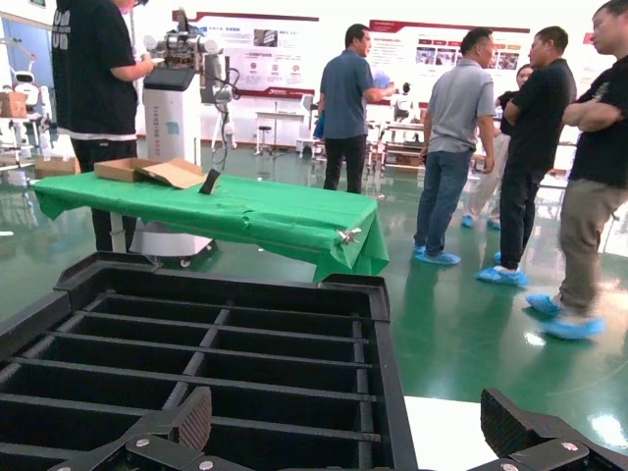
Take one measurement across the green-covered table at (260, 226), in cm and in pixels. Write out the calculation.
True size ≈ 132.4 cm
Edges: (36, 194), (386, 244)
Apparent size = √((386 − 36)² + (244 − 194)²) = 354 px
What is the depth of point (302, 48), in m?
6.893
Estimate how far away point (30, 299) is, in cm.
198.4
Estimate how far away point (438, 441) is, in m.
0.476
